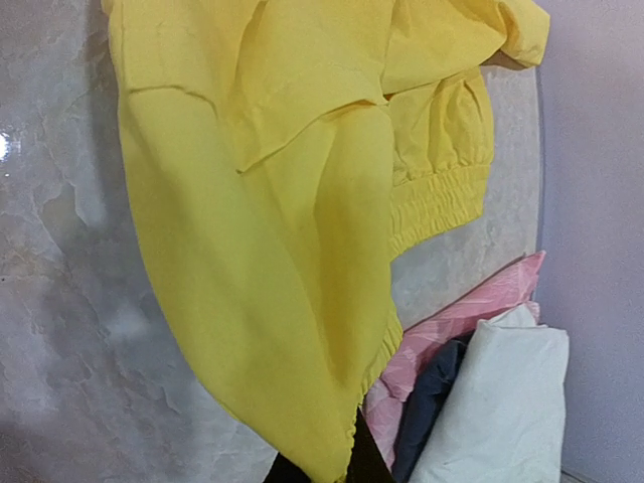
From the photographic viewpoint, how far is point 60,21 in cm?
15.0

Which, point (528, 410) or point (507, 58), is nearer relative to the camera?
point (528, 410)

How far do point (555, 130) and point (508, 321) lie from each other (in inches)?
11.86

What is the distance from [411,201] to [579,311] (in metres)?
0.341

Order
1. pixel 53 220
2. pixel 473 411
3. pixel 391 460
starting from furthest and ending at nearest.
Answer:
pixel 473 411
pixel 53 220
pixel 391 460

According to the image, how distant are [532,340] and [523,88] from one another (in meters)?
0.313

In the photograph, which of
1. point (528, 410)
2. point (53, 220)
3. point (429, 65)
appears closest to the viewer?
point (53, 220)

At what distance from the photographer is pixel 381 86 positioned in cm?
20.9

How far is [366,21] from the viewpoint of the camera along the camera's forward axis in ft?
0.626

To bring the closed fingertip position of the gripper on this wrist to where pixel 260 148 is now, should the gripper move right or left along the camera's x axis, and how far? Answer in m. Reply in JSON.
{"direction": "left", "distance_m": 0.029}

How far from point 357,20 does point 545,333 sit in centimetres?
35.7

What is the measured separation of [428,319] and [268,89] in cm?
25.9

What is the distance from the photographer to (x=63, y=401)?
0.177 metres

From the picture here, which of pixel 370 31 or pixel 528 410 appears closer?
pixel 370 31

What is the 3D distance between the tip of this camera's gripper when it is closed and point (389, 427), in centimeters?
23.5

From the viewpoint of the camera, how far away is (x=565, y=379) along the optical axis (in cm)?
38.6

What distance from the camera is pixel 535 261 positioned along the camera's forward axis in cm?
35.9

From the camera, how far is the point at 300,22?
156 millimetres

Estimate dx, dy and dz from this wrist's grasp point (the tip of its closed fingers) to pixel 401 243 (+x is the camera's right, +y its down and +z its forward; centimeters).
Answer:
(5.6, -5.1, 15.2)

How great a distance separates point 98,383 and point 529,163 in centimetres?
50.4

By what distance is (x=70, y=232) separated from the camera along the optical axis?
17.6 cm

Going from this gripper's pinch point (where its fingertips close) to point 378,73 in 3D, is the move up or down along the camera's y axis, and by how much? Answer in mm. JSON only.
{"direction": "up", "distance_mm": 157}

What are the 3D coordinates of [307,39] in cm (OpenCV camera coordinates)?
(-0.8, -10.3, 15.7)

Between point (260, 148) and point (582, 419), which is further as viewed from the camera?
point (582, 419)

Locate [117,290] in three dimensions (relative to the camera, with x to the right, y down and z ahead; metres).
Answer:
(-0.134, 0.032, 0.194)

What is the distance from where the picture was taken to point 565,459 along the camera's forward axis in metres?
0.359

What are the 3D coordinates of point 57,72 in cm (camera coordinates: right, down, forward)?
(-17.2, -10.8, 15.7)
